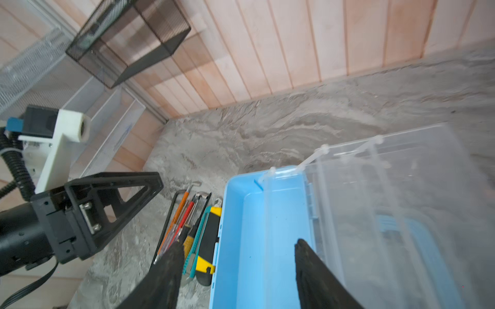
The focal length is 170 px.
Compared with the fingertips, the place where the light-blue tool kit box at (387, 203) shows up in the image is higher.
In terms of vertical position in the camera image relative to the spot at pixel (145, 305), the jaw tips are further up.
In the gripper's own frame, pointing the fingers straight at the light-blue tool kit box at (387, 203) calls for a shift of 23.9 centimeters right and 10.0 centimeters down.
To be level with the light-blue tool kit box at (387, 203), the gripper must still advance 14.1 centimeters.
